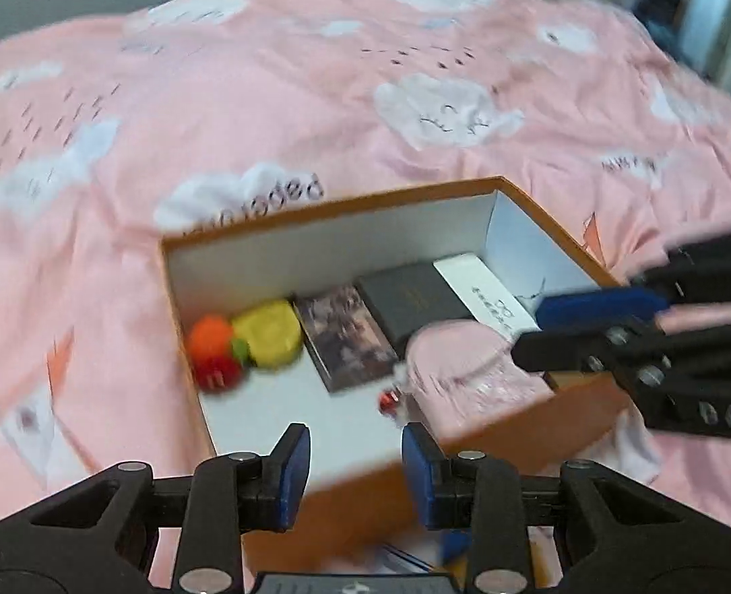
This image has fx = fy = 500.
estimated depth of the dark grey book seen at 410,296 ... 42.6 cm
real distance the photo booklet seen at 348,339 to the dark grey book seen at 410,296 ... 6.8 cm
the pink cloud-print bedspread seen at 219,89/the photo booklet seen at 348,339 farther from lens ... The pink cloud-print bedspread
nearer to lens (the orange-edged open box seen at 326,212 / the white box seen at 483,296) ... The orange-edged open box
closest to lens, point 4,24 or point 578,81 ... Point 578,81
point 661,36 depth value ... 308.7 cm
